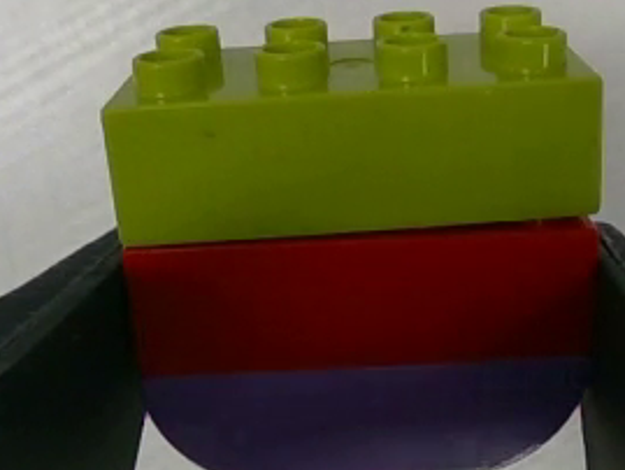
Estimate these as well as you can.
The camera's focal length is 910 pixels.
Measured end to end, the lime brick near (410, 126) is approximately 6.2 cm.
